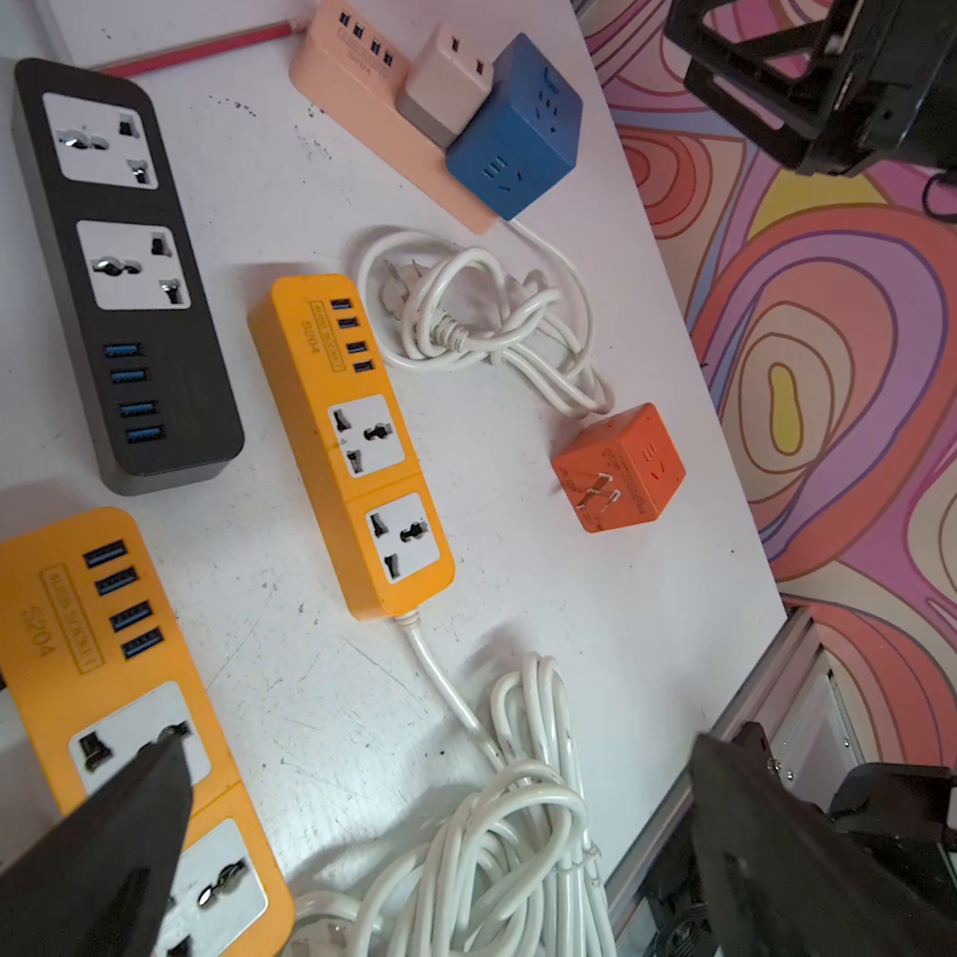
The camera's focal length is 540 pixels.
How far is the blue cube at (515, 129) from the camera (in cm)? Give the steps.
Physical size ≈ 6.3 cm
Opposite edges: (484, 101), (566, 173)
Size in the image = √((566 − 484)² + (173 − 101)²) = 109 px
Distance = focal length × physical size / size in the image = 540 × 6.3 / 109 = 31.2 cm
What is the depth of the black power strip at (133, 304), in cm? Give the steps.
Physical size ≈ 16.2 cm
Opposite edges: (71, 67), (180, 484)
Size in the image = √((180 − 71)² + (484 − 67)²) = 431 px
Distance = focal length × physical size / size in the image = 540 × 16.2 / 431 = 20.3 cm
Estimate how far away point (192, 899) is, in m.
0.175
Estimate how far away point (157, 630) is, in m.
0.187
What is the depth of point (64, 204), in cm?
20.0
